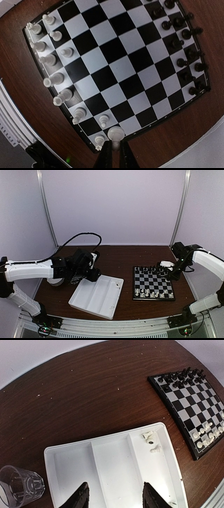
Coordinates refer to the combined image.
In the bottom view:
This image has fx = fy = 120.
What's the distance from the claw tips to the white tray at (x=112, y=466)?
0.159 meters
